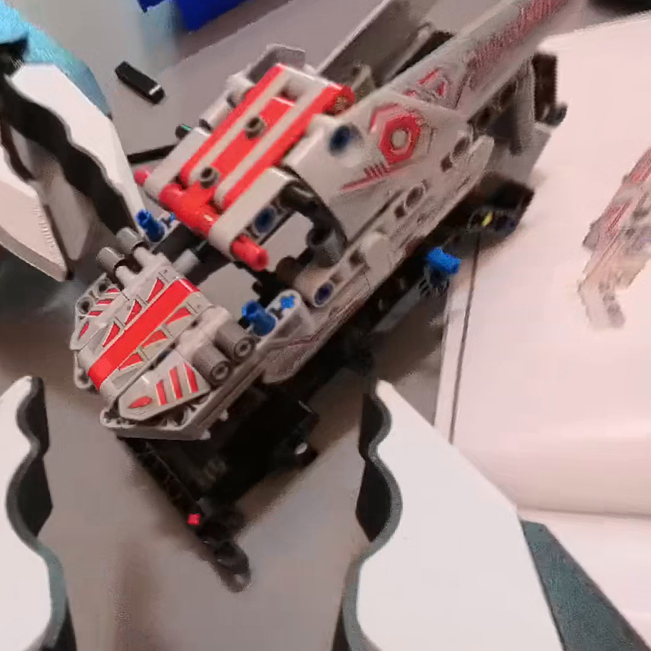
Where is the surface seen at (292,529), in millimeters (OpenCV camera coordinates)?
(-12, 68, 181)

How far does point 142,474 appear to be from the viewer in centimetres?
20.7

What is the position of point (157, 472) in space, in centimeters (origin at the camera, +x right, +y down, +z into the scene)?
(-6.0, 5.3, 19.0)

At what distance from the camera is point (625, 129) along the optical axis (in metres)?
0.239

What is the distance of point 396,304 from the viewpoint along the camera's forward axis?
181mm

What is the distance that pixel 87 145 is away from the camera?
20.7 cm

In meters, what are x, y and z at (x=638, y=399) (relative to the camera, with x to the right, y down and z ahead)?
(0.081, 0.023, 0.175)

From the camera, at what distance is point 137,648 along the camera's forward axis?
0.168 m

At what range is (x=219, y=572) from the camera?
0.178 meters

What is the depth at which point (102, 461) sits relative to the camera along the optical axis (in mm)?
215

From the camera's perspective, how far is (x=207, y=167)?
0.147 m

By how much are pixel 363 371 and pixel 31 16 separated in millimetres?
472

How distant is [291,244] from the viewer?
26.8cm
